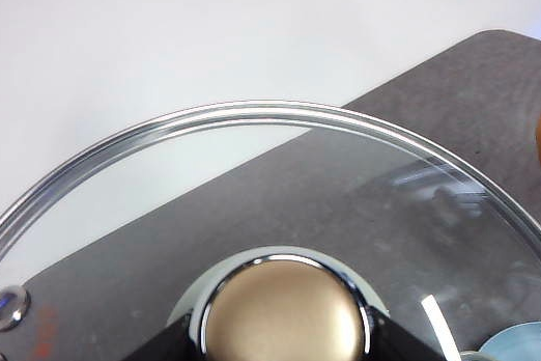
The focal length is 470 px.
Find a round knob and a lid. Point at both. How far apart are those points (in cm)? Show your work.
Round knob: pixel (285, 326), depth ≈ 10.0 cm
Lid: pixel (84, 269), depth ≈ 77.4 cm
Offset in the image plane ≈ 32.8 cm
Depth offset = 77.4 − 10.0 = 67.4 cm
Straight-line distance = √(offset in the image plane² + depth offset²) = √(32.8² + 67.4²) = 75.0 cm
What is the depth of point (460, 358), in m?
0.530
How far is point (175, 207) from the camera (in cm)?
83.8
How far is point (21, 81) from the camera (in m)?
0.635
